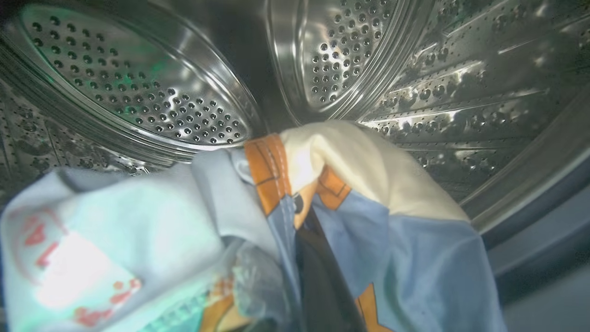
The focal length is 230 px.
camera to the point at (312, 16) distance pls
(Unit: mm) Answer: 274
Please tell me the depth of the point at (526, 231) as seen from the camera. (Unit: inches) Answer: 3.9
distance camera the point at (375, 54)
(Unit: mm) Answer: 310
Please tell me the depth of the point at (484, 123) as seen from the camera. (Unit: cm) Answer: 19.6
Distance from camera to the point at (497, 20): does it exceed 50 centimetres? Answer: Nope.
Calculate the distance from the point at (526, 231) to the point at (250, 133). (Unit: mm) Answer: 341
